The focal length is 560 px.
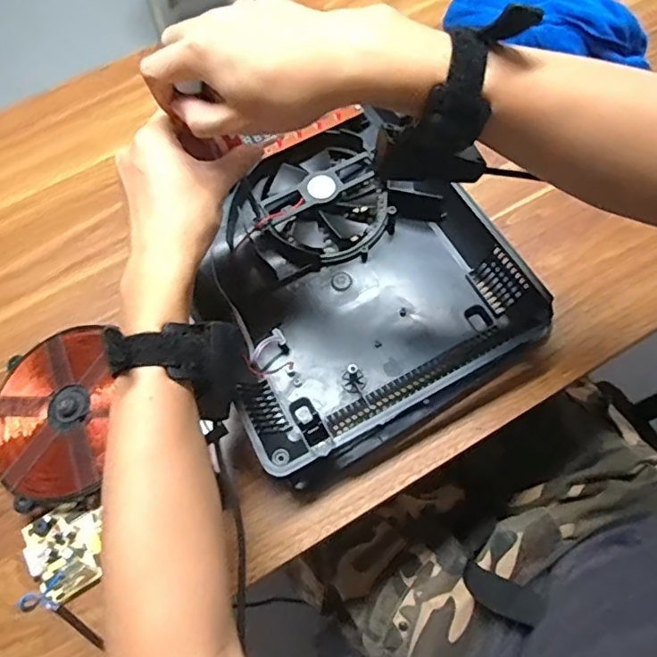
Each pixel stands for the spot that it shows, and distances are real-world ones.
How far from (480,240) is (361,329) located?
142 millimetres

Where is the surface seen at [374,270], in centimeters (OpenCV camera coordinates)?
(4.4, -5.6, 53.3)

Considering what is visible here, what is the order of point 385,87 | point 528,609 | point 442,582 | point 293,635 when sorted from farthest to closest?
point 293,635 > point 442,582 > point 528,609 > point 385,87

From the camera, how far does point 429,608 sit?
55.3 cm

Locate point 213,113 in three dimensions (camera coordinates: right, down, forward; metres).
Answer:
(-0.072, -0.135, 0.350)

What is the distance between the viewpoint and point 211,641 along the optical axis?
280 mm

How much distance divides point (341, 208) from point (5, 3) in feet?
7.417

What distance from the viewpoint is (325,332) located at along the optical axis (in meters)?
0.509

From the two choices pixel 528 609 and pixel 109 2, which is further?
pixel 109 2

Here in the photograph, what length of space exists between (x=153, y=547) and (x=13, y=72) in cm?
247.6

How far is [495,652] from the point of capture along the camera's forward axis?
0.508 m

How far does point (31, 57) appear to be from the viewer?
7.156 feet

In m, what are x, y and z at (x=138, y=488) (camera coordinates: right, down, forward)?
(-0.102, 0.086, 0.300)

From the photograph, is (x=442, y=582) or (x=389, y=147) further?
(x=442, y=582)

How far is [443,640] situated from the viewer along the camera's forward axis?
0.528 metres

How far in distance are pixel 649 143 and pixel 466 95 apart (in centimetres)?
10.4

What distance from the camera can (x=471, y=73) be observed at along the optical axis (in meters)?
0.300

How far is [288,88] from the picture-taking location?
1.033 feet

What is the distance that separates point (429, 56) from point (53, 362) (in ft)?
1.349

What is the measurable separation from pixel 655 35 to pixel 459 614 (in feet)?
2.256

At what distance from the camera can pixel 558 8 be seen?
0.571 meters

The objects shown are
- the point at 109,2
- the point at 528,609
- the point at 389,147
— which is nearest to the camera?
the point at 389,147

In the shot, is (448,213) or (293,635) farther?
(293,635)
